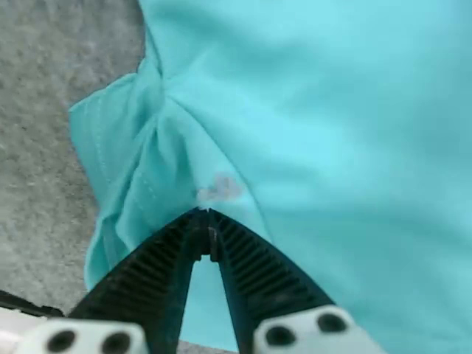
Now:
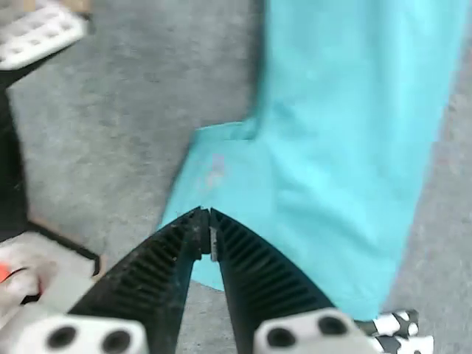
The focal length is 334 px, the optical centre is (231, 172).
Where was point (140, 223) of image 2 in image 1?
[73, 264]
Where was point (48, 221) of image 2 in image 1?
out of view
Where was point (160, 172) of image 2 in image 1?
[58, 194]
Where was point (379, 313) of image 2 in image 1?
out of view
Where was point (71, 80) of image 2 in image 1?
out of view
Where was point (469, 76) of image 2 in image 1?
out of view
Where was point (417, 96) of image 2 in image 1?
out of view
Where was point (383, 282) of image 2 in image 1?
out of view
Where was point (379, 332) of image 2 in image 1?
out of view
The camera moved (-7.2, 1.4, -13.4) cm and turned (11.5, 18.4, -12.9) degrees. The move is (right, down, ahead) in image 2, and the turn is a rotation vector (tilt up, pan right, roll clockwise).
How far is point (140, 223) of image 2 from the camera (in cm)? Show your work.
Match in image 1: (73, 264)
Lens distortion: small
Without the rotation = (73, 264) rotated by (-11.5, -18.4, 12.9) degrees = (-145, 311)
Parallax in x = -145 - 140 = -285 px
Pixels from centre = -145 - 231 = -376 px
Depth = (focal length * move right - pixels from centre * move ahead) / parallax = (334 * (-7.2) - (-376) * (-13.4)) / (-285) = (-2404.8 - 5038.4) / (-285) = -7443.2 / (-285) = 26.1 cm
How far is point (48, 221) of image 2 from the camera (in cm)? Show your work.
Match in image 1: out of view, so can't triangulate
Depth by eye: about 25.1 cm
